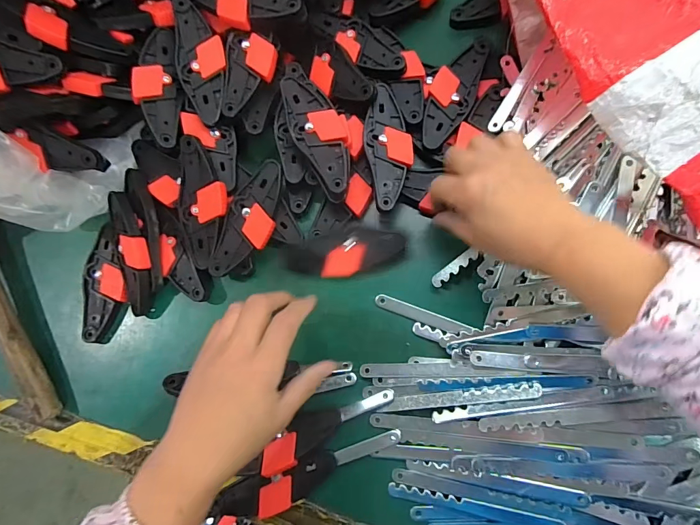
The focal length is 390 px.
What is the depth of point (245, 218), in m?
0.386
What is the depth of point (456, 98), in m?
0.387
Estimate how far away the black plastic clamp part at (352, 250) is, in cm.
38.3
